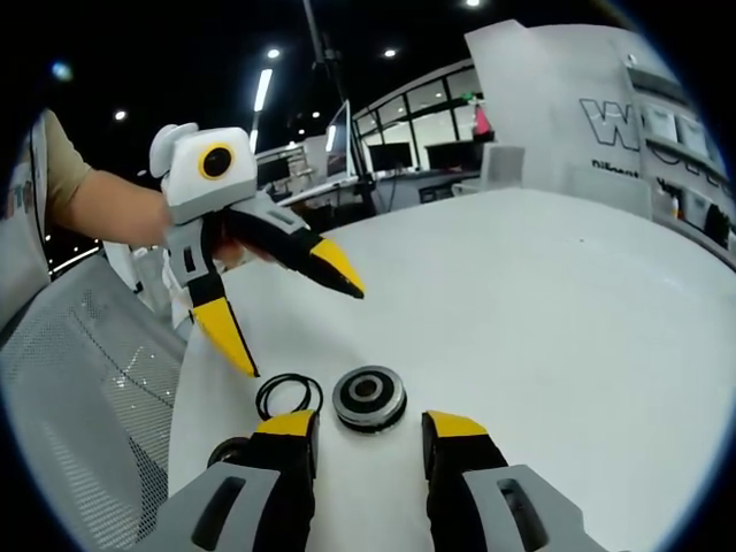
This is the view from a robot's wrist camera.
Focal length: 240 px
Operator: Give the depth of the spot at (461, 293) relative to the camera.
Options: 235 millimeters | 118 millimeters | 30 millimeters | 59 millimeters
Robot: 235 millimeters
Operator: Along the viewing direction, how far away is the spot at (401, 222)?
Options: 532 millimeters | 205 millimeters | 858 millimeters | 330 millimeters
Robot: 532 millimeters
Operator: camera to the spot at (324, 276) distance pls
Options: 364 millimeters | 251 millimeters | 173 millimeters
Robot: 173 millimeters
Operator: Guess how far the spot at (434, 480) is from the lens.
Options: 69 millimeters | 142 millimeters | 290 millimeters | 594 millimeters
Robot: 69 millimeters
